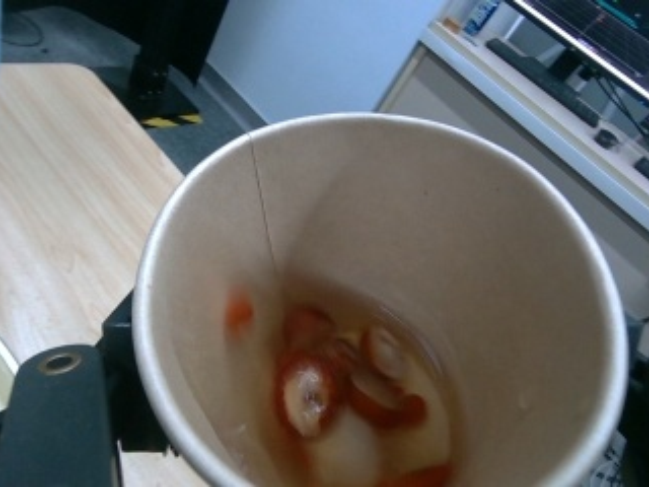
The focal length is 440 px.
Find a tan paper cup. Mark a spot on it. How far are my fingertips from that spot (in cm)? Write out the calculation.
Where the fingertips would meet: pixel (346, 269), depth ~ 11.2 cm
Tan paper cup: pixel (376, 207), depth ~ 11.7 cm
Forward = object depth - fingertip depth = 11.7 - 11.2 = 0.5 cm
Right of the fingertips ~ 0.8 cm
Down from the fingertips ~ -1.6 cm
Distance = sqrt(forward**2 + right**2 + down**2) = sqrt(0.5**2 + 0.8**2 + (-1.6)**2) = 1.9 cm
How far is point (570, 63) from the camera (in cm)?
152.7
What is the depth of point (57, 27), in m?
1.601
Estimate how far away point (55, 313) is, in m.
0.372
